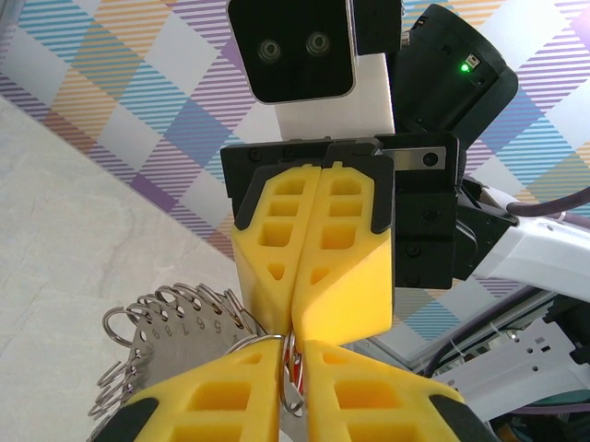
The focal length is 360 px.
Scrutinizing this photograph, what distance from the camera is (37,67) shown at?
58.4 centimetres

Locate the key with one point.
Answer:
(293, 367)

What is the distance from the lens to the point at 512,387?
0.382 m

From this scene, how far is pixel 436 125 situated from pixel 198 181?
522 millimetres

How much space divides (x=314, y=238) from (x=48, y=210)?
0.478 m

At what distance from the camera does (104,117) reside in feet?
2.024

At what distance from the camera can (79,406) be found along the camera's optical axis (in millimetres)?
340

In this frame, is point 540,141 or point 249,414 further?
point 540,141

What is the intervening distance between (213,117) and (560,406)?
0.599 metres

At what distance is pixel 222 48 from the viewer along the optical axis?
0.551 metres

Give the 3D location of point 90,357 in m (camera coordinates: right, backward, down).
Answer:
(-0.209, -0.377, 0.143)

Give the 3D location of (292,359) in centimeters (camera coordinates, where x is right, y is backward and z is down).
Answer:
(0.1, -9.3, 3.5)

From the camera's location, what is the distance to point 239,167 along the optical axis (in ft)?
0.533

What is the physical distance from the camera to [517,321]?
70.7 cm

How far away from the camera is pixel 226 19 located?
1.742 ft

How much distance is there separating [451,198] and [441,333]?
0.741 metres

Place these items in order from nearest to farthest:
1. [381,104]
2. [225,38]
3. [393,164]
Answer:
[393,164] < [381,104] < [225,38]

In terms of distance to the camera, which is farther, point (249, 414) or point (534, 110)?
point (534, 110)
